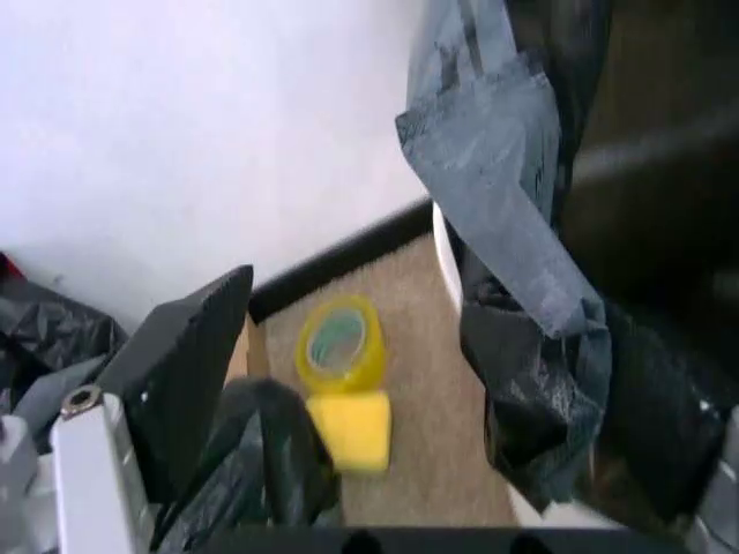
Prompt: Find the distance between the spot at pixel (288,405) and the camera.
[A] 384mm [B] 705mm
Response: A

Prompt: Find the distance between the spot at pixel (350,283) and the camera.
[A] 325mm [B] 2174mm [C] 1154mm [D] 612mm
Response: D

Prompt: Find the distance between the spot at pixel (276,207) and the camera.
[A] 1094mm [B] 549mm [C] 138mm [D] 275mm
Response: B

